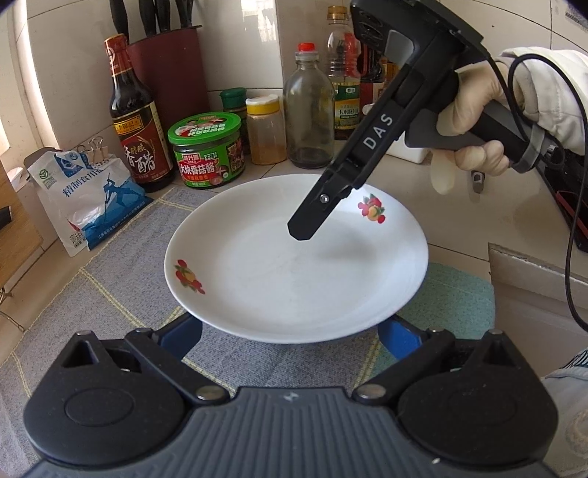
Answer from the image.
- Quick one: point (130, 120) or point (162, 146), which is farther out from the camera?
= point (162, 146)
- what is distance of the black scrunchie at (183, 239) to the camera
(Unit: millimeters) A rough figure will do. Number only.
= No black scrunchie visible
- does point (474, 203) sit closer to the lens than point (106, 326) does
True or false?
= False
